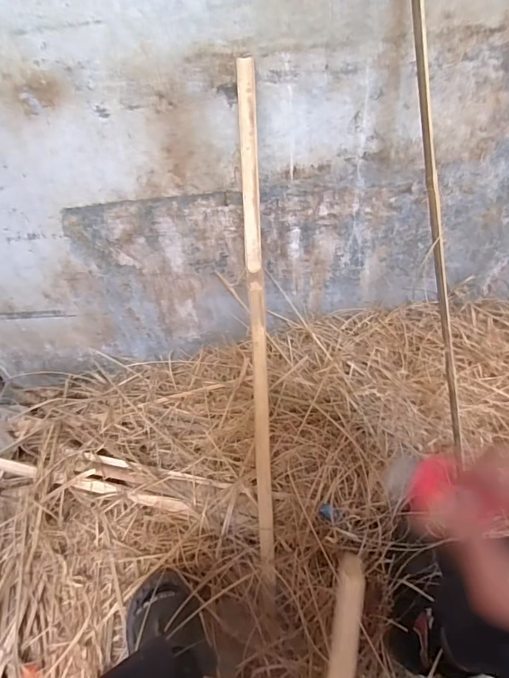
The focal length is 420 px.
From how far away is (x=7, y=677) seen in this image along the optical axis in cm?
77.4

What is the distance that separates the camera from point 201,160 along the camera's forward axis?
0.699m

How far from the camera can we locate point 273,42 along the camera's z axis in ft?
1.856

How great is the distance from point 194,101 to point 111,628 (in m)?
0.943

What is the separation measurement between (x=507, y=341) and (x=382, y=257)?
0.936ft

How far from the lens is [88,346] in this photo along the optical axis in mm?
1082

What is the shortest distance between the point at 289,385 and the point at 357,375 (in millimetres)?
153

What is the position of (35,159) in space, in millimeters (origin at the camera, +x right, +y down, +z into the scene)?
(-362, -296, 699)

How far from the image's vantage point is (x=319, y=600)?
734mm

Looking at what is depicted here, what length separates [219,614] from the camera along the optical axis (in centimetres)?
76.3

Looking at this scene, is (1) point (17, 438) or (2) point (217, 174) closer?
(2) point (217, 174)

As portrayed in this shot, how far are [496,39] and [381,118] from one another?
0.164m

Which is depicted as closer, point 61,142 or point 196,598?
point 61,142

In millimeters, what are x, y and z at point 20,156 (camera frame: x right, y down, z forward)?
(-384, -300, 696)

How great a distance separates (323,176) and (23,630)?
1016 millimetres

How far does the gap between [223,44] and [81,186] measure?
1.098ft

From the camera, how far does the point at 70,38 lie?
0.570m

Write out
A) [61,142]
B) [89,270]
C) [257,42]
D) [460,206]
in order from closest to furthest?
1. [257,42]
2. [61,142]
3. [460,206]
4. [89,270]

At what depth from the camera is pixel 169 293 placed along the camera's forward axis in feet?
3.063

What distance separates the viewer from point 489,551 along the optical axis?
23.1cm

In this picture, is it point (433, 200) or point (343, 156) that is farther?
point (343, 156)

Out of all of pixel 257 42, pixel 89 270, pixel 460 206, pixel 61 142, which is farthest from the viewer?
pixel 89 270

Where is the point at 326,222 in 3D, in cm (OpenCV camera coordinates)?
(13.5, -21.7, 79.1)
